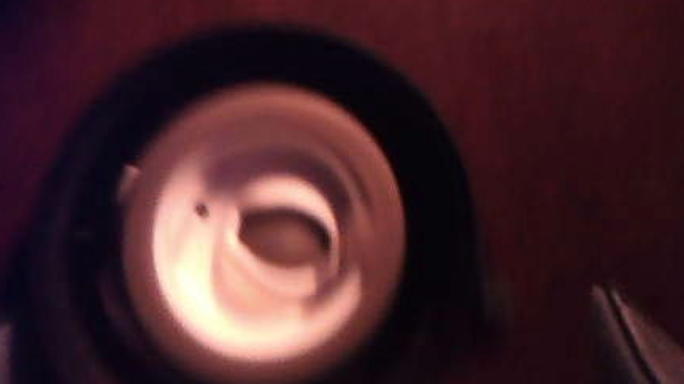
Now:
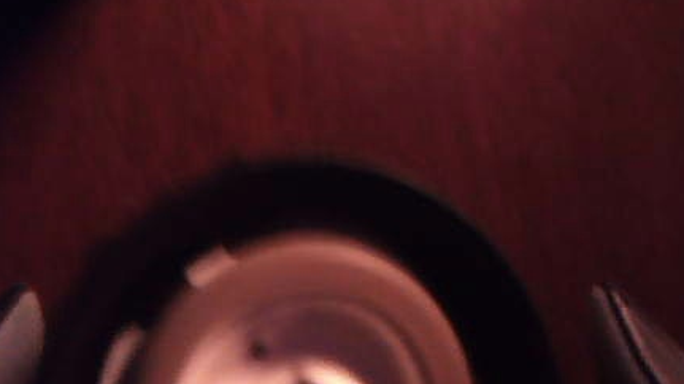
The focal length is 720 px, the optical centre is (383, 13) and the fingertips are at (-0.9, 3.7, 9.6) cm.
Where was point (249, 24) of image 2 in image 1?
out of view
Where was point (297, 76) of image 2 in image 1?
out of view
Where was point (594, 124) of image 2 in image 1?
[552, 9]
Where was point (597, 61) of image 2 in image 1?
out of view
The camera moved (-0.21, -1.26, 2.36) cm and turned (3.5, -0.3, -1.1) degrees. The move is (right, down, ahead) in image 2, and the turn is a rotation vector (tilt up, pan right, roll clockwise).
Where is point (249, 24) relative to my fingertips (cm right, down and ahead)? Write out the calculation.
Match in image 1: out of view, so can't triangulate
Estimated depth ≈ 13.3 cm
Right of the camera = (x - centre x) · depth / focal length = (249 - 383) · 13.3 / 720 = -2.5 cm
Down from the camera = (y - centre y) · depth / focal length = (24 - 13) · 13.3 / 720 = 0.2 cm
Offset = (right, down, depth) - fingertips = (-2.5, 0.2, 13.3) - (-0.9, 3.7, 9.6) = (-1.6, -3.5, 3.7) cm
Is that point where the fingertips would close? no
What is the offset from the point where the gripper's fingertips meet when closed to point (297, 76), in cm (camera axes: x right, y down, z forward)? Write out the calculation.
Match in image 1: out of view, so can't triangulate
Estimated depth ≈ 13.3 cm
Right of the camera = (x - centre x) · depth / focal length = (297 - 383) · 13.3 / 720 = -1.6 cm
Down from the camera = (y - centre y) · depth / focal length = (76 - 13) · 13.3 / 720 = 1.2 cm
Offset = (right, down, depth) - fingertips = (-1.6, 1.2, 13.3) - (-0.9, 3.7, 9.6) = (-0.7, -2.5, 3.7) cm
Is that point where the fingertips would close? no
